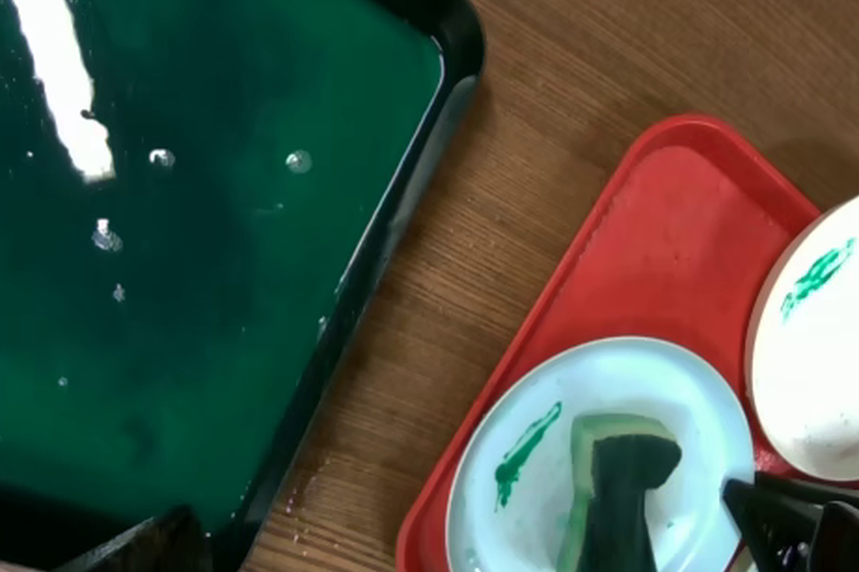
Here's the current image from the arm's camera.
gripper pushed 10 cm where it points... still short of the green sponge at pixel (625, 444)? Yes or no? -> Yes
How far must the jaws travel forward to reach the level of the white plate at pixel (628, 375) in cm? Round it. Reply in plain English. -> It's 22 cm.
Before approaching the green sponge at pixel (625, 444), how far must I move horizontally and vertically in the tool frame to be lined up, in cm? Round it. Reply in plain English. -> It's 6 cm right and 12 cm down in the gripper's frame.
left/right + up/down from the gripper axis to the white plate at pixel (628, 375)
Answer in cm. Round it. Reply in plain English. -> The in-plane displacement from the gripper axis to the white plate at pixel (628, 375) amounts to 6 cm right and 10 cm down.
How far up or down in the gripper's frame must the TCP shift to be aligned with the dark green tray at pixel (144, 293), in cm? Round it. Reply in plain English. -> It's 3 cm down.
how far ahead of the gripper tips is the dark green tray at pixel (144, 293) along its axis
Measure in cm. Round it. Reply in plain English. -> The dark green tray: 16 cm.
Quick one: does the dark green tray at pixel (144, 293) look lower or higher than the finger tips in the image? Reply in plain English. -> In the image, the dark green tray at pixel (144, 293) appears higher than the finger tips.
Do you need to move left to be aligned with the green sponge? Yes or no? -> No
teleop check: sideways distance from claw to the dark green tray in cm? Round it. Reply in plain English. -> Approximately 15 cm left.
